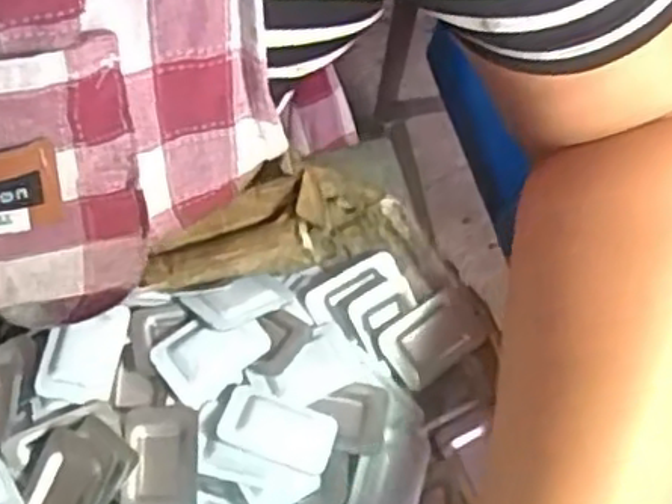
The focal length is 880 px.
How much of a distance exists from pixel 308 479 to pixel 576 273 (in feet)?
0.38

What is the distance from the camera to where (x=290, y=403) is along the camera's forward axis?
0.33 meters

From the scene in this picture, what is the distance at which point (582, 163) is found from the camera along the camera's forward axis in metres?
0.30

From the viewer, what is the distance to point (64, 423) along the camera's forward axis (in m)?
0.31

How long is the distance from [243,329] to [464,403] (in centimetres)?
8.9

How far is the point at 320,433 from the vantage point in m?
0.32

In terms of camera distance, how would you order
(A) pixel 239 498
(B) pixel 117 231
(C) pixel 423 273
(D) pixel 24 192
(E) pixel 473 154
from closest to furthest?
1. (D) pixel 24 192
2. (B) pixel 117 231
3. (A) pixel 239 498
4. (C) pixel 423 273
5. (E) pixel 473 154

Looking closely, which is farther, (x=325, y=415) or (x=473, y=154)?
(x=473, y=154)

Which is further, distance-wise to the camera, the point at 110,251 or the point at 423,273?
the point at 423,273

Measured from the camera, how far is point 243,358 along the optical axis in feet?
1.09

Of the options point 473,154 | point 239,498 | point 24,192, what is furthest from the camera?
point 473,154

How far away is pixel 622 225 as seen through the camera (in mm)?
289

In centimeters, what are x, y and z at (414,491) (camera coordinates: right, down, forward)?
(2.9, 9.0, 33.2)

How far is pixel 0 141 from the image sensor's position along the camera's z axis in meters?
0.24

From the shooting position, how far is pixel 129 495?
0.30 metres

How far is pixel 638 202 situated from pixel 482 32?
7.5cm

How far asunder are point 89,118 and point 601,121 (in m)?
0.16

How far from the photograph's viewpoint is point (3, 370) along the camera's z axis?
1.037 feet

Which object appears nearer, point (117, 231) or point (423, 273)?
point (117, 231)

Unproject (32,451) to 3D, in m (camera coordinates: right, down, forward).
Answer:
(-0.106, 0.070, 0.308)

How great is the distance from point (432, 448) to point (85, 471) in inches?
5.05

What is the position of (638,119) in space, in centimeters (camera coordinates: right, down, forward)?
(10.0, -4.4, 29.5)

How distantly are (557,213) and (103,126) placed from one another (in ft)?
0.50
